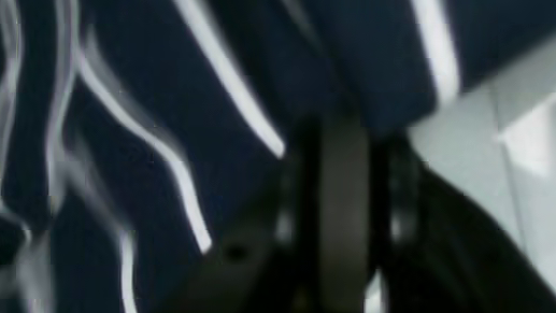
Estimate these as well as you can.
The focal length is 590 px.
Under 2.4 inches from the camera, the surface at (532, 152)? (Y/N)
N.
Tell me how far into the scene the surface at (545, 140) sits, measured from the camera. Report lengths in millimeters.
139 millimeters.
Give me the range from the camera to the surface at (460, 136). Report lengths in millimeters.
146 millimeters.
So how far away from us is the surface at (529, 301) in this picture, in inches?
2.7 inches.
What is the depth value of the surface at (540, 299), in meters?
0.068 meters.
